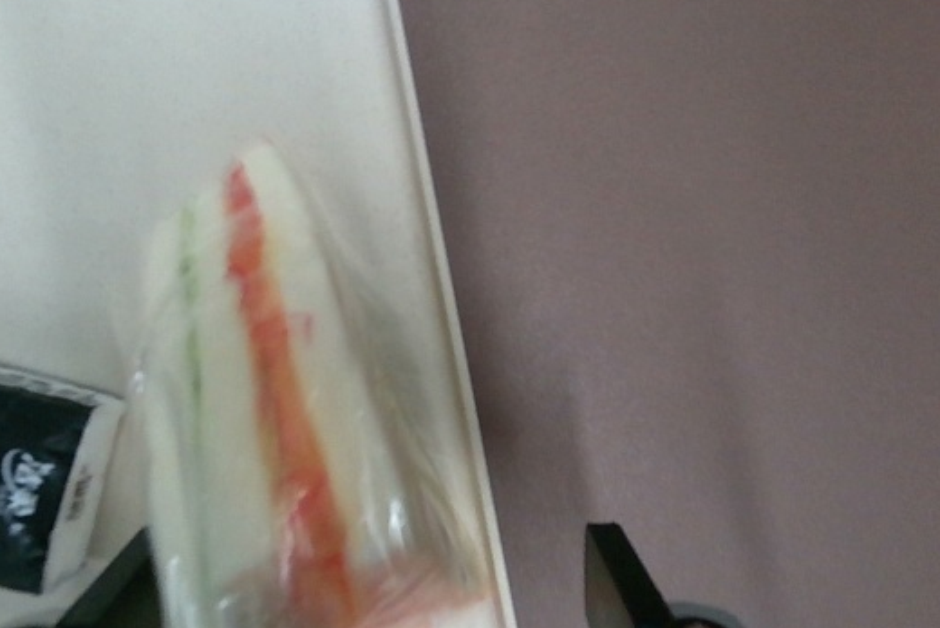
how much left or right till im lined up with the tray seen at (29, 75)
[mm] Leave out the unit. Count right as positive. -120
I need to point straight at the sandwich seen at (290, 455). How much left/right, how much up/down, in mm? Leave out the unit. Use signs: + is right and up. -22, 17
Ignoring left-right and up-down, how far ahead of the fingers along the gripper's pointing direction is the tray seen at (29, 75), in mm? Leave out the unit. 81
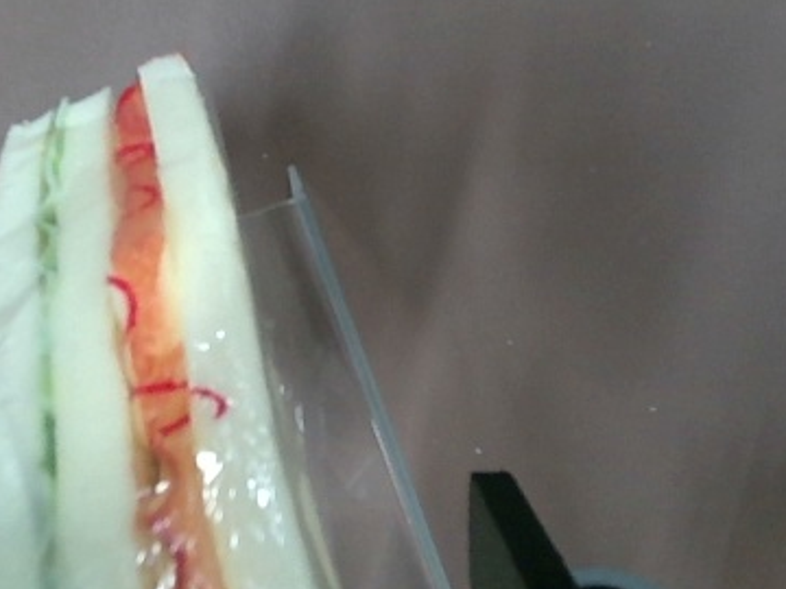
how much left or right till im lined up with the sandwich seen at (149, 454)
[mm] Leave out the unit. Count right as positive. -12
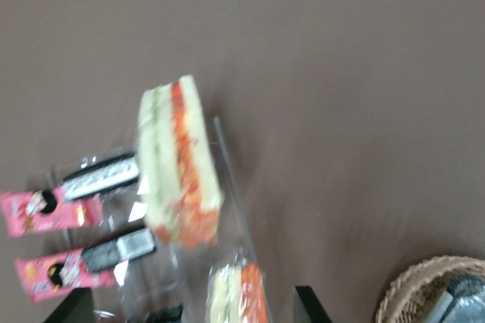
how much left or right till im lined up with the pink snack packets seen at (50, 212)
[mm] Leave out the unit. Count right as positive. -192
